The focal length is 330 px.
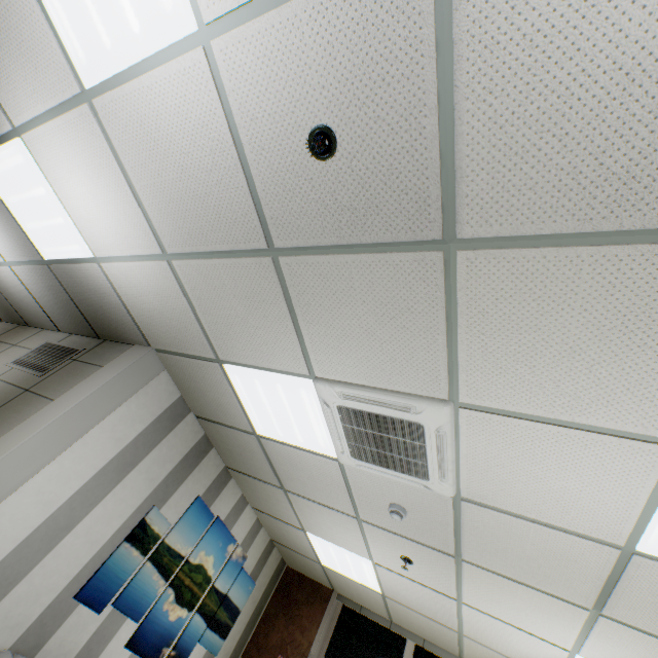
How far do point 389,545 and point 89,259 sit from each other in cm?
414

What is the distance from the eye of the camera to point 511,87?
109cm

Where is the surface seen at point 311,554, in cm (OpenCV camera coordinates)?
(-27, 343, 500)

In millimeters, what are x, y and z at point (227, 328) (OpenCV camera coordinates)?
(-805, -4, 2615)

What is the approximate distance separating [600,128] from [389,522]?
11.1 feet

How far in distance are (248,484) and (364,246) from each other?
401cm

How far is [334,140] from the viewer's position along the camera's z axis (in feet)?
4.68

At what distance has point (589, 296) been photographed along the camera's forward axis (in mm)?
1335

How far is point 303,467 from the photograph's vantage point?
11.2 feet

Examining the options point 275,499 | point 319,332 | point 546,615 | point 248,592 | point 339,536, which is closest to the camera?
point 319,332

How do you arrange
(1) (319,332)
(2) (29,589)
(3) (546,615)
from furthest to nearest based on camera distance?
(3) (546,615) → (2) (29,589) → (1) (319,332)

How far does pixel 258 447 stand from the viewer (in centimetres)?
365

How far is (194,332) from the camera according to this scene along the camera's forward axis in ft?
9.44

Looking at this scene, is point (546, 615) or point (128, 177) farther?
point (546, 615)

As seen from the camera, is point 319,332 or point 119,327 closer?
point 319,332

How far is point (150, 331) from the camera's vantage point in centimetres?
324

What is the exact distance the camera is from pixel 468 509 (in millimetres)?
2531

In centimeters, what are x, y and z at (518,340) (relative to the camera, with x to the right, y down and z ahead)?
(91, 6, 158)

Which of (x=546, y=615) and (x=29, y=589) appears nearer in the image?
(x=29, y=589)

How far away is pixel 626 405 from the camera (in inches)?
59.8

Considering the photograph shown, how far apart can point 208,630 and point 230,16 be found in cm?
630

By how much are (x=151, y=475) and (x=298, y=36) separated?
3987 millimetres

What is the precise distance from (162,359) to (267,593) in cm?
476
